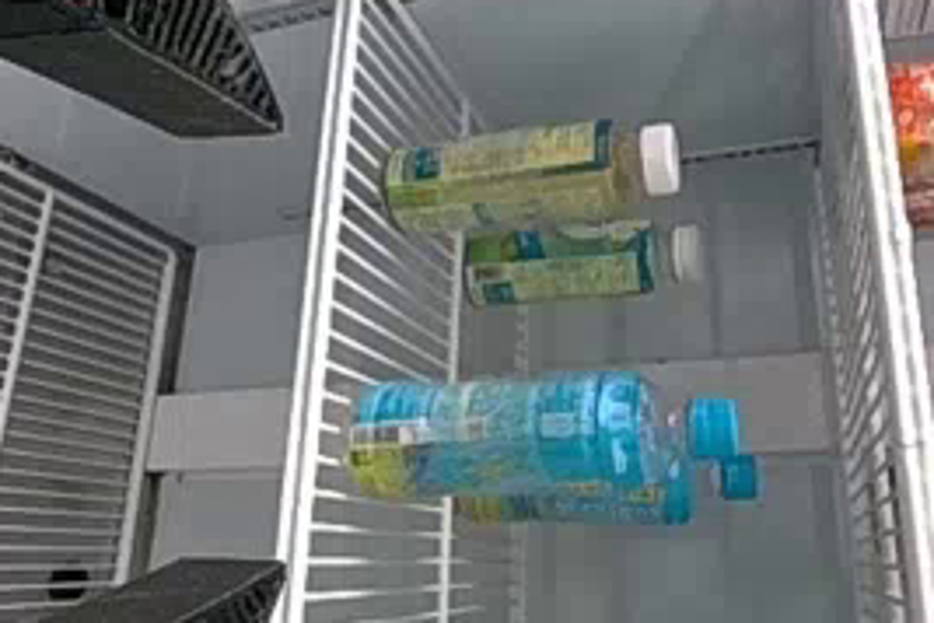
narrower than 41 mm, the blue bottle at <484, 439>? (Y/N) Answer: N
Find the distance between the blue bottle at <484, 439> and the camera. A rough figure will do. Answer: Approximately 384 mm
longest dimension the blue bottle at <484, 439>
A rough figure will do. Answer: Approximately 201 mm
